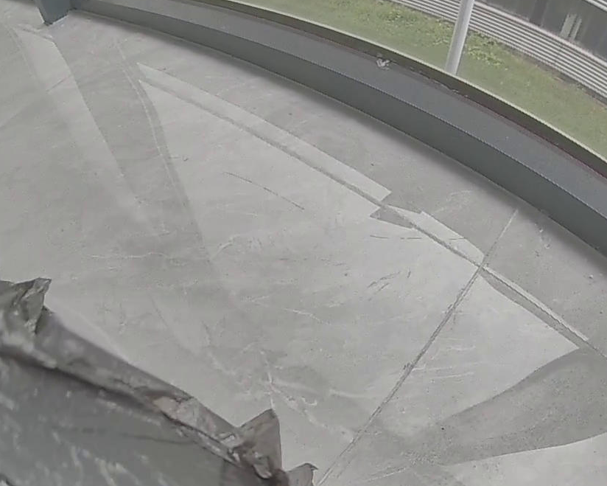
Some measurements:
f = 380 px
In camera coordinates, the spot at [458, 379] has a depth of 33.3 centimeters.
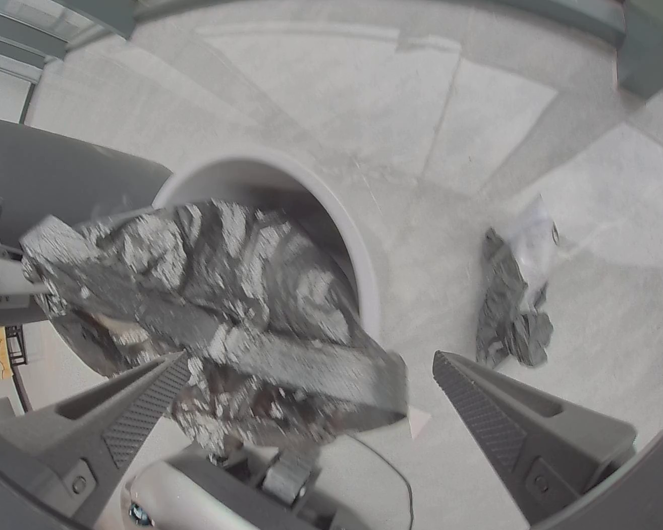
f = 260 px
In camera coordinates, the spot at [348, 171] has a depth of 37.0 centimeters.
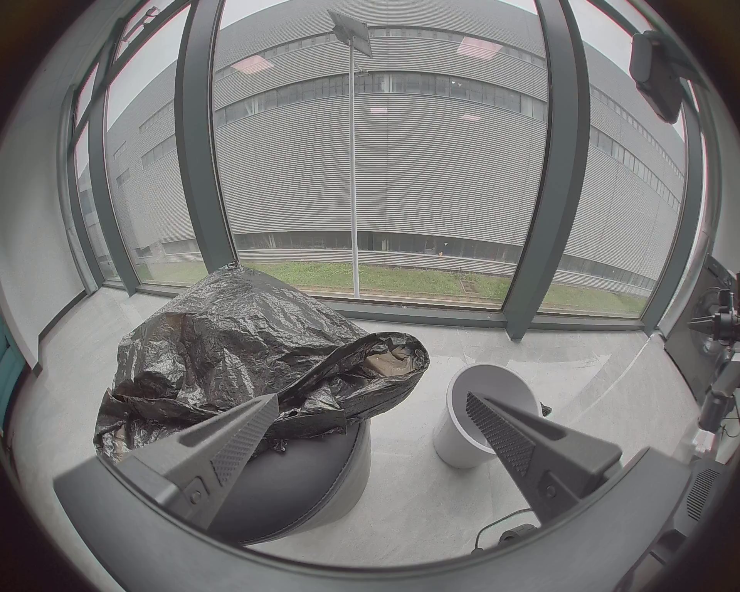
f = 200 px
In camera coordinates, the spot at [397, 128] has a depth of 56.6 centimeters.
